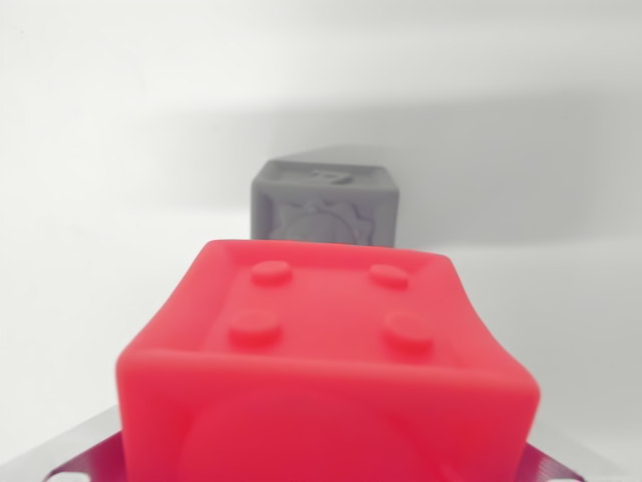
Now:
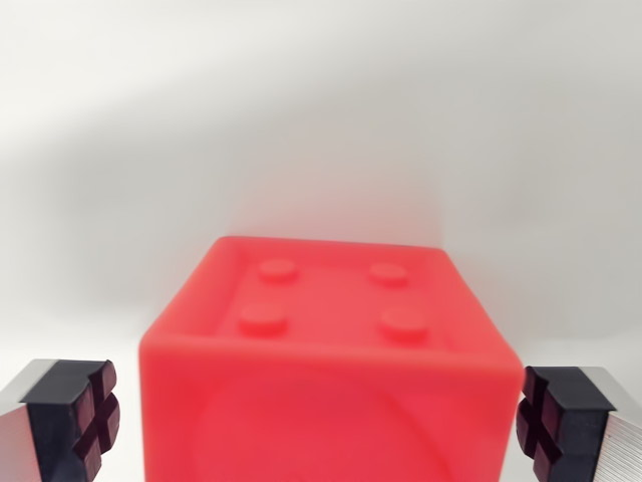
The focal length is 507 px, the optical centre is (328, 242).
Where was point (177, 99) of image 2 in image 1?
out of view
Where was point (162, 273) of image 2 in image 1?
out of view
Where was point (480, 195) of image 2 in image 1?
out of view
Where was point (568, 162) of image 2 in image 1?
out of view
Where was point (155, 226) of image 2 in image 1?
out of view
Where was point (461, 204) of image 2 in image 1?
out of view
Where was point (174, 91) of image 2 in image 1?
out of view
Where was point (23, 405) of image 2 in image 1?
out of view
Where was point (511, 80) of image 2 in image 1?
out of view
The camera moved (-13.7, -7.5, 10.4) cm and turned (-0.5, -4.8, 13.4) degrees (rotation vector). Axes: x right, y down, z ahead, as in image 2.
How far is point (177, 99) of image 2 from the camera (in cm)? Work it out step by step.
Same point in image 1: out of view, so can't triangulate
Depth by eye ~ 11.2 cm
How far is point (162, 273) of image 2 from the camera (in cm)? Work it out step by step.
Same point in image 1: out of view, so can't triangulate
Depth by eye ~ 12.5 cm
